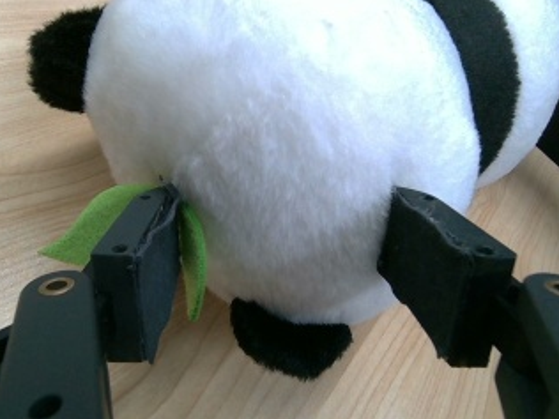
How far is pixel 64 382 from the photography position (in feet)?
0.151

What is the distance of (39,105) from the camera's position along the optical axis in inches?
6.17

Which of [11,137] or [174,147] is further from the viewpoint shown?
[11,137]

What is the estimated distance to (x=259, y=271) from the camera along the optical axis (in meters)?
0.110

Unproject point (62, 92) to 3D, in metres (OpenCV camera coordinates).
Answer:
(-0.077, -0.042, 0.129)

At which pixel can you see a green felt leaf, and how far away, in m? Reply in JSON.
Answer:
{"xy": [84, 230], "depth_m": 0.102}

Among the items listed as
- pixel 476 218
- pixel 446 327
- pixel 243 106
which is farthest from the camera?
pixel 476 218

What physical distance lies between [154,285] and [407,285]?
5.5cm

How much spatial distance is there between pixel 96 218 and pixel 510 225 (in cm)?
32.0

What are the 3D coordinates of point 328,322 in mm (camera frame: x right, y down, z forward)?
(13, 31, 109)

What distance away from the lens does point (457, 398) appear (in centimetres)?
18.7

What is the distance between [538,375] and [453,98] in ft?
0.259

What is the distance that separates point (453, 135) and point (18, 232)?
0.140 m

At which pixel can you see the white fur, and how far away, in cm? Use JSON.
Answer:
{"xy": [283, 147], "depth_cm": 9.2}

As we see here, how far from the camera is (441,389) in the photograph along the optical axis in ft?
0.605

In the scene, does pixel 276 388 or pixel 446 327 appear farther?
pixel 276 388

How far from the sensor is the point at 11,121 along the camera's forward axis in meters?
0.146

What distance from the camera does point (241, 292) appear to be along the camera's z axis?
102 mm

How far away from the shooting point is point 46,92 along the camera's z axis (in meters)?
0.129
